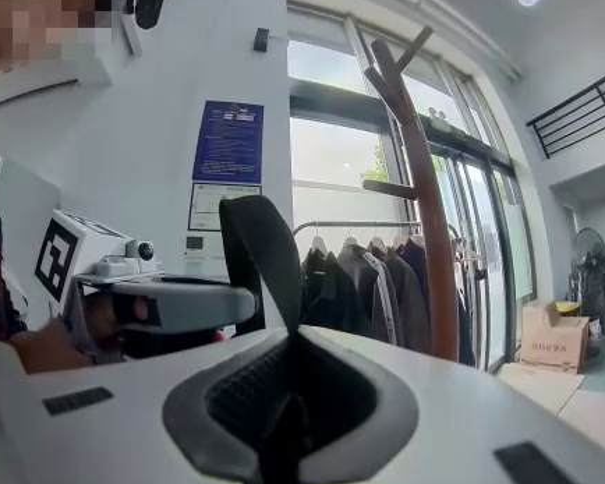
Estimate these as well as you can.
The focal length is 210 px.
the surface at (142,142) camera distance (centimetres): 77.4
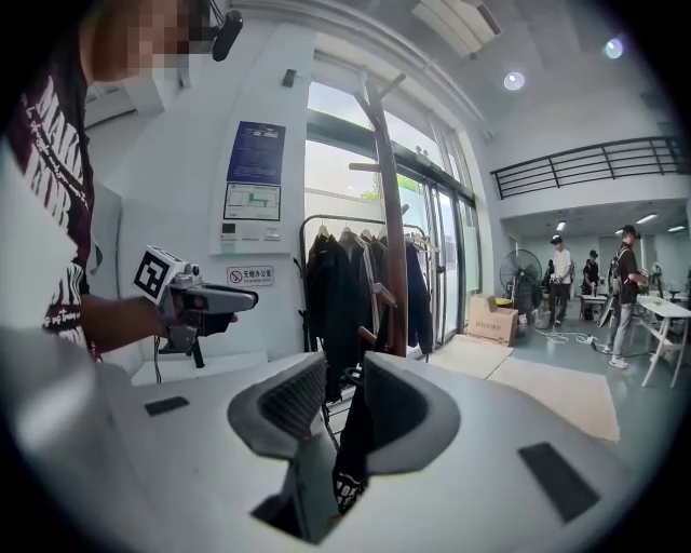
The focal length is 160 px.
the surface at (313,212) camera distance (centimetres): 128.4
